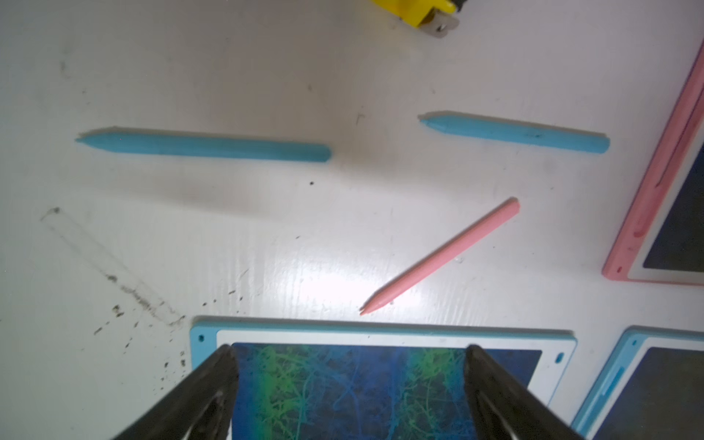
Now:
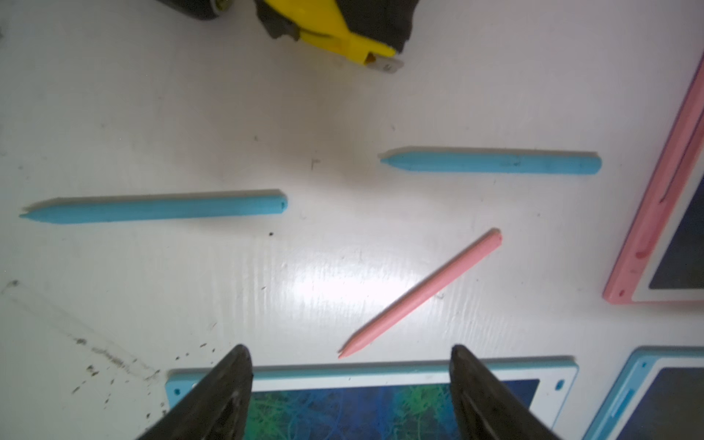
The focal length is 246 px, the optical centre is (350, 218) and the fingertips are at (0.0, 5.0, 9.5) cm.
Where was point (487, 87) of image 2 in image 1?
[517, 62]
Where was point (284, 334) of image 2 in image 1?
[311, 286]
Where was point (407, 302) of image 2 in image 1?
[429, 263]
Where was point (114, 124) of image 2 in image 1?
[178, 59]
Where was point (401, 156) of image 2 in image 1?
[438, 118]
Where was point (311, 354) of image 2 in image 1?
[335, 309]
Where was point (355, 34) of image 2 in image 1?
out of view
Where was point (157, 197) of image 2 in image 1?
[209, 136]
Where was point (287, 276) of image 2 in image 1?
[321, 227]
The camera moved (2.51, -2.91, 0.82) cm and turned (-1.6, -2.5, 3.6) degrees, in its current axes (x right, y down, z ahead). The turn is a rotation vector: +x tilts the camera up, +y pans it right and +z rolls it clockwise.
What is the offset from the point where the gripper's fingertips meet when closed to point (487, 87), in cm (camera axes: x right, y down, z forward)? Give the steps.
Same point in image 1: (517, 62)
Lens distortion: small
Corrected for the turn = (517, 62) rotated by (1.6, 2.5, -3.6) degrees = (526, 36)
Parallax in y = 36 - 87 = -51 px
Pixels from centre = 36 - 218 = -182 px
Depth = (focal length * move down - pixels from centre * move ahead) / parallax = (246 * (-2.91) - (-182) * 0.82) / (-51) = (-715.86 - (-149.24)) / (-51) = -566.62 / (-51) = 11.1 cm
Right of the camera: about 6.1 cm
Down from the camera: about -5.5 cm
Offset = (right, down, depth) - fingertips = (6.1, -5.5, 11.1) - (0.0, 5.0, 9.5) = (6.1, -10.5, 1.6) cm
Is that point where the fingertips would close? no
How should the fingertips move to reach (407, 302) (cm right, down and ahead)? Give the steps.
Same point in image 1: (429, 263)
Lens distortion: small
Corrected for the turn = (429, 263) rotated by (1.6, 2.5, -3.6) degrees = (443, 251)
Parallax in y = 251 - 302 = -51 px
Pixels from centre = 251 - 218 = 33 px
Depth = (focal length * move down - pixels from centre * move ahead) / parallax = (246 * (-2.91) - 33 * 0.82) / (-51) = (-715.86 - 27.06) / (-51) = -742.92 / (-51) = 14.6 cm
Right of the camera: about 3.4 cm
Down from the camera: about 4.7 cm
Offset = (right, down, depth) - fingertips = (3.4, 4.7, 14.6) - (0.0, 5.0, 9.5) = (3.4, -0.3, 5.1) cm
Is that point where the fingertips would close? no
